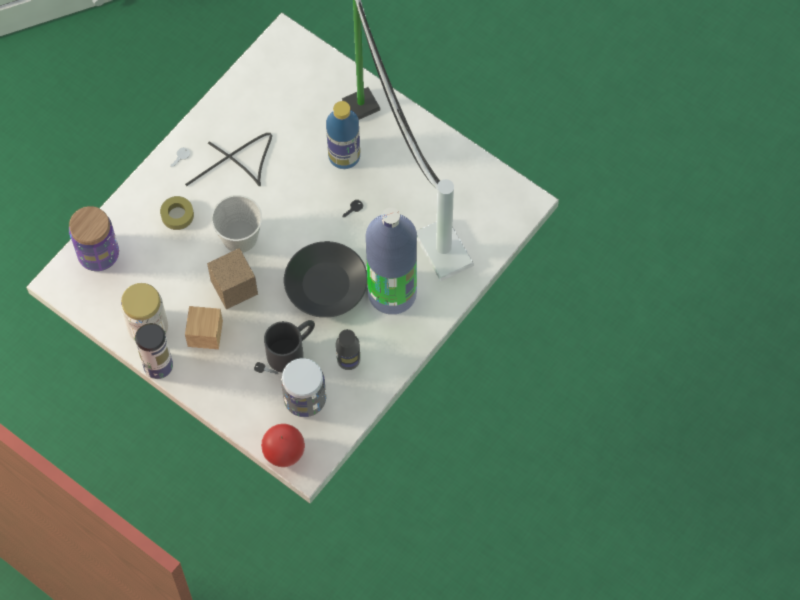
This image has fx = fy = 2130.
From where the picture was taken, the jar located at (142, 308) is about 3.7 meters away.
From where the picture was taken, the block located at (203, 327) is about 3.7 meters away.
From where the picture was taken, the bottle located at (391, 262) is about 3.6 meters away.
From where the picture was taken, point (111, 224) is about 3.8 meters away.
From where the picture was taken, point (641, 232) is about 4.7 meters away.
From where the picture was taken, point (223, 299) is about 3.8 meters away.
